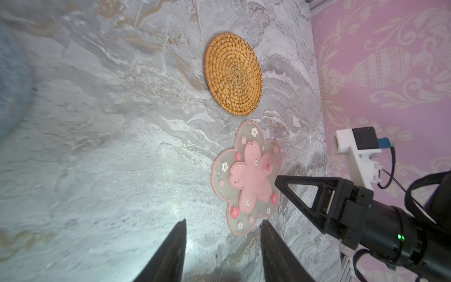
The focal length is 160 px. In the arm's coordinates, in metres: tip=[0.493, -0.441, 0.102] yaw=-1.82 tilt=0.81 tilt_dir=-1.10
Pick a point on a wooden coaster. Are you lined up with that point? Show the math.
Wooden coaster: at (232, 66)
Where the gripper would land, going straight down: (166, 192)
Error right in the image ≈ 0.088 m
Error up in the image ≈ 0.148 m
Image right, in the arm's axes = (cos(yaw), sin(yaw)) = (cos(-1.82), sin(-1.82)) = (-0.247, -0.969)
Image up, in the arm's axes = (-sin(yaw), cos(yaw)) = (0.969, -0.247)
Move = error right × image right + error up × image up = 0.088 × (-0.247, -0.969) + 0.148 × (0.969, -0.247) = (0.122, -0.122) m
Goal = tip + move = (0.493, -0.441) + (0.122, -0.122) = (0.615, -0.563) m
Length of the move = √(0.122² + (-0.122)²) = 0.173 m
Lined up (within 0.02 m)? 0.173 ≥ 0.02, so no
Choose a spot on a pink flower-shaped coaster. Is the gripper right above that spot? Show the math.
Pink flower-shaped coaster: at (246, 166)
Where the gripper would land, going straight down: (166, 192)
Error right in the image ≈ 0.118 m
Error up in the image ≈ 0.016 m
Image right, in the arm's axes = (cos(yaw), sin(yaw)) = (cos(-1.82), sin(-1.82)) = (-0.247, -0.969)
Image up, in the arm's axes = (-sin(yaw), cos(yaw)) = (0.969, -0.247)
Move = error right × image right + error up × image up = 0.118 × (-0.247, -0.969) + 0.016 × (0.969, -0.247) = (-0.014, -0.118) m
Goal = tip + move = (0.493, -0.441) + (-0.014, -0.118) = (0.479, -0.559) m
Length of the move = √((-0.014)² + (-0.118)²) = 0.119 m
Lined up (within 0.02 m)? 0.119 ≥ 0.02, so no
